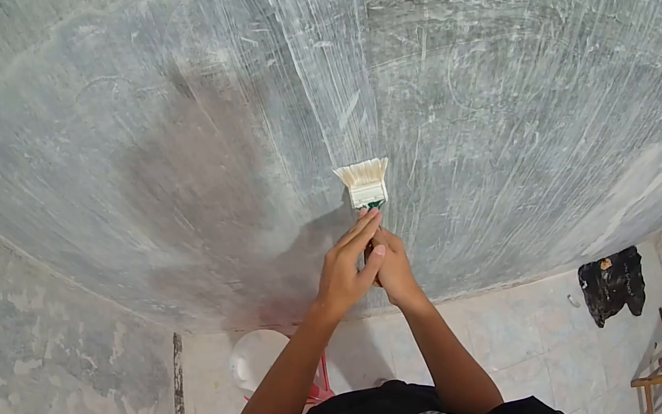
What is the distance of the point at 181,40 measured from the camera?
29.3 centimetres

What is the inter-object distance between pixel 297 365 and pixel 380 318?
3.457 ft

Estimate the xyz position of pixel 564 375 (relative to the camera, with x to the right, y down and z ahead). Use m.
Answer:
(1.179, 0.838, 1.147)

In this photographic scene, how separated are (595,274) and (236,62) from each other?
6.603 ft

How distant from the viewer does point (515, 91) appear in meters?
0.407

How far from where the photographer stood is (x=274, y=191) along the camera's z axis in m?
0.552

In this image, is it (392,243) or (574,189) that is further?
(574,189)

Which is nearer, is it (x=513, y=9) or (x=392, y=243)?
(x=513, y=9)

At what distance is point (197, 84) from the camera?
34.9 cm

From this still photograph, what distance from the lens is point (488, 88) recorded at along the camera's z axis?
0.402 meters

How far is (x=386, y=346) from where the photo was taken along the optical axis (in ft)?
4.555

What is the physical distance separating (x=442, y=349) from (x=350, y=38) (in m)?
0.443

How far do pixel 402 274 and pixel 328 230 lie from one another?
0.850 feet

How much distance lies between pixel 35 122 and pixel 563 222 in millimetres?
1310

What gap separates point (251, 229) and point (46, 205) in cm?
46.5

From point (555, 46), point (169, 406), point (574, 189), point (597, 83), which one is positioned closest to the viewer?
point (555, 46)

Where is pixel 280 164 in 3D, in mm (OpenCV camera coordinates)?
(-78, -65, 497)

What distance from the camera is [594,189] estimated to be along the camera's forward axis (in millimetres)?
692

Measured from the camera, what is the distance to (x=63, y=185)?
1.471ft

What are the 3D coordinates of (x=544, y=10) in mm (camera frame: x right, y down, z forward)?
(270, -246, 285)

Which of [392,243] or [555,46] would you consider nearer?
[555,46]

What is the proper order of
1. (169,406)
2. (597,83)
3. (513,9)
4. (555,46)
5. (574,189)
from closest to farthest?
(513,9), (555,46), (597,83), (574,189), (169,406)

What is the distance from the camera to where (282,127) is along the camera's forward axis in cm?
43.2
